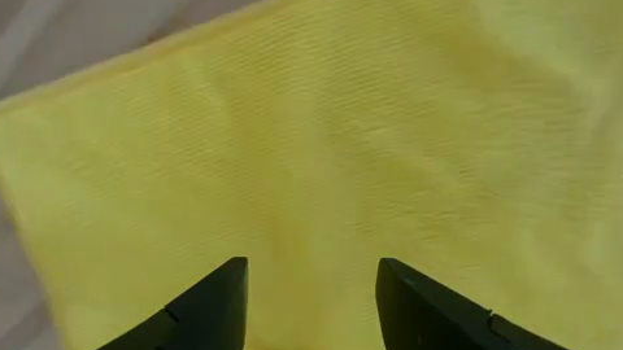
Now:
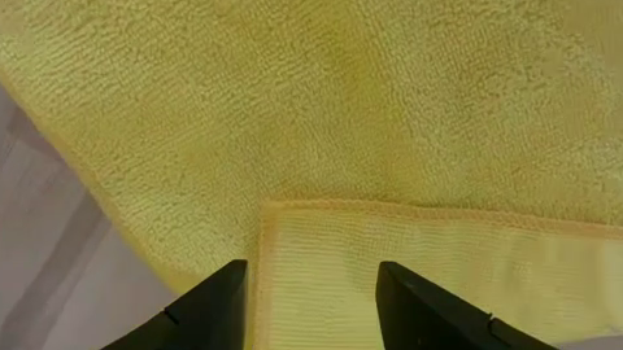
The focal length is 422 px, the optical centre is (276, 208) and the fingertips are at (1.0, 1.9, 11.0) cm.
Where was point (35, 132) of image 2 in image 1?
[18, 243]
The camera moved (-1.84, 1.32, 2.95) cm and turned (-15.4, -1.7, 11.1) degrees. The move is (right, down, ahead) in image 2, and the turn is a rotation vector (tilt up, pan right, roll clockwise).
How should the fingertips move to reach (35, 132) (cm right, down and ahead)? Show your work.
In image 1: (18, 243)
Lens distortion: small
With the camera's turn undone = (18, 243) rotated by (15.4, 1.7, -11.1) degrees = (36, 177)
Disparity in y = 177 − 132 = 45 px
Pixels from centre = 177 − 208 = -31 px
Depth = (focal length × move down − pixels from centre × move ahead) ÷ disparity = (422 × 1.32 − (-31) × 2.95) ÷ 45 = (557.04 − (-91.45)) ÷ 45 = 648.49 ÷ 45 = 14.4 cm
Right of the camera = (x − centre x) × depth ÷ focal length = (35 − 276) × 14.4 ÷ 422 = -8.2 cm
Down from the camera = (y − centre y) × depth ÷ focal length = (132 − 208) × 14.4 ÷ 422 = -2.6 cm
Offset = (right, down, depth) − fingertips = (-8.2, -2.6, 14.4) − (1.0, 1.9, 11.0) = (-9.2, -4.5, 3.4) cm
Is that point where the fingertips would close? no
